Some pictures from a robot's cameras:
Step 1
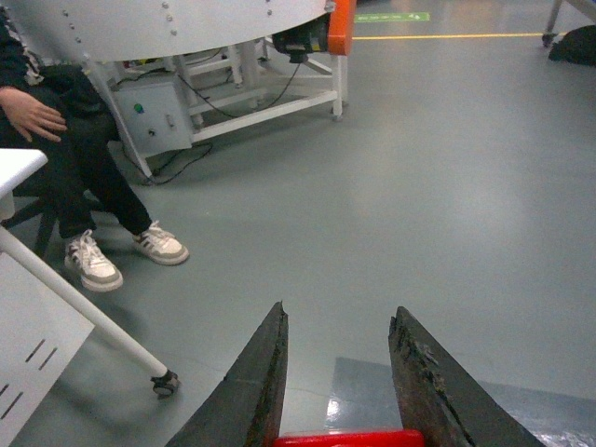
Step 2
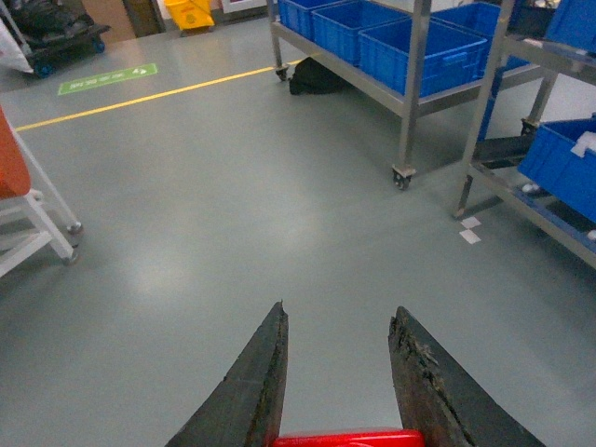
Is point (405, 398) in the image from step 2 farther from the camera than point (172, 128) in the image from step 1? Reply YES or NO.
NO.
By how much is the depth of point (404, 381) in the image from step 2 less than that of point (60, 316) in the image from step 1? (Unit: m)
0.71 m.
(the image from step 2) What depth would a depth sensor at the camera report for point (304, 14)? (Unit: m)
Roughly 1.99 m.
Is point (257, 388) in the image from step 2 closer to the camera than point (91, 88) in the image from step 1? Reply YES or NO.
YES.
